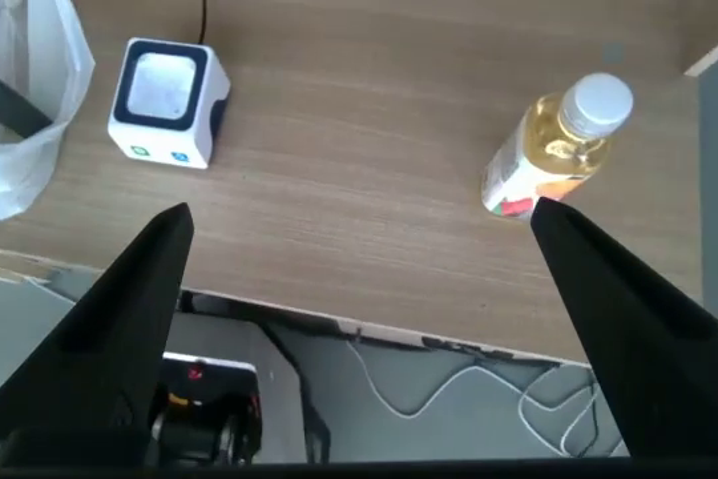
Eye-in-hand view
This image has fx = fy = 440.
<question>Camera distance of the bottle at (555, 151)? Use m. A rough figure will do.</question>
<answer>0.32</answer>
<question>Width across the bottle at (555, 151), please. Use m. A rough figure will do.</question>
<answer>0.07</answer>
